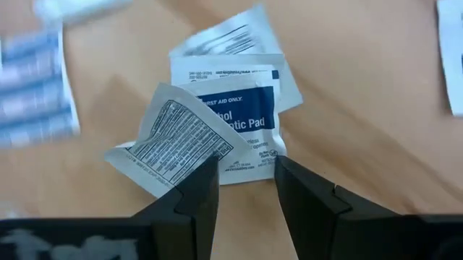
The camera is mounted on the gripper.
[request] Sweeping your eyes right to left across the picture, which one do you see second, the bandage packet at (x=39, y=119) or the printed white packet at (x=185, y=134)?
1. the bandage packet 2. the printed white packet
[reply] 1
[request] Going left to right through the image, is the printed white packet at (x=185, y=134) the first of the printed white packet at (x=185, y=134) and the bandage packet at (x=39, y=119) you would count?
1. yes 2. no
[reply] 2
